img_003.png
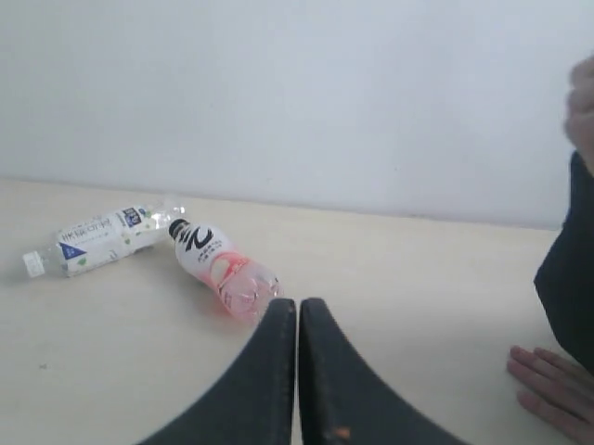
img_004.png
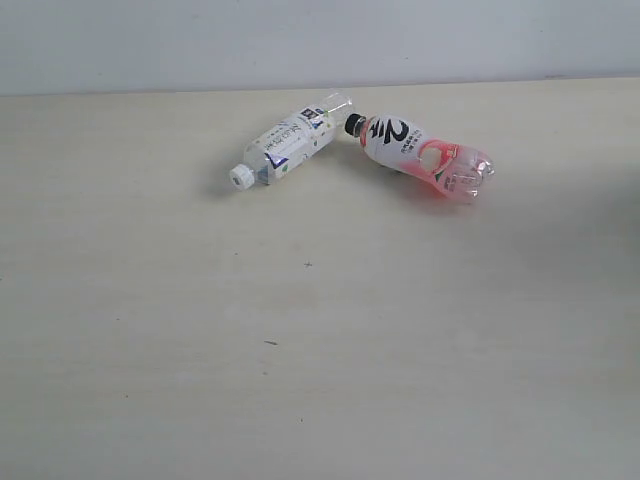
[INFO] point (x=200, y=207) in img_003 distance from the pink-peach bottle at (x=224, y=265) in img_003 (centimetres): 25.7
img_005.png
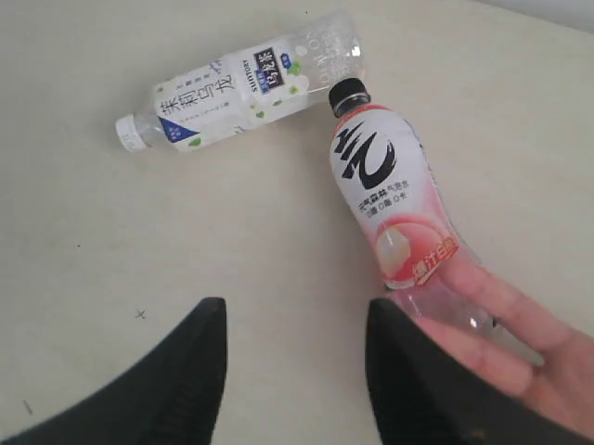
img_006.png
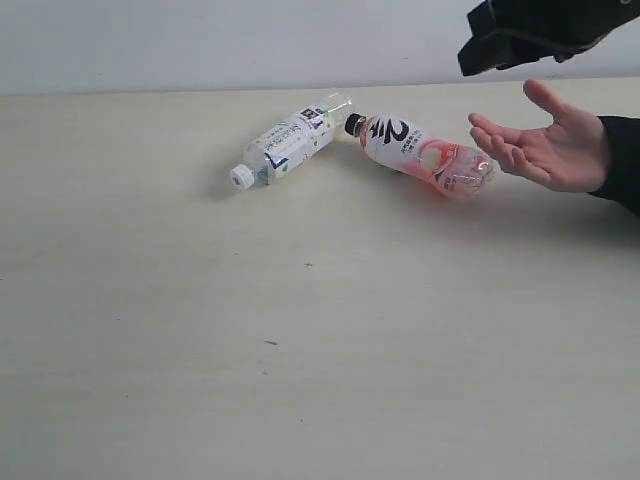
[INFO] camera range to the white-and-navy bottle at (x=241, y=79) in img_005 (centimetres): 36.2
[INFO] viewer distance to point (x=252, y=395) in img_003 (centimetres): 7.3
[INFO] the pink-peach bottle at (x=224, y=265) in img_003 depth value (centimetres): 54.2
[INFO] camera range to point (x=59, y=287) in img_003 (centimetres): 58.6
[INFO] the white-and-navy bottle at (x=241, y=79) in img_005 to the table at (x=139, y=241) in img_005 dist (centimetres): 16.1
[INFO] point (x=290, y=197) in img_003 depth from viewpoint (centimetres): 79.8
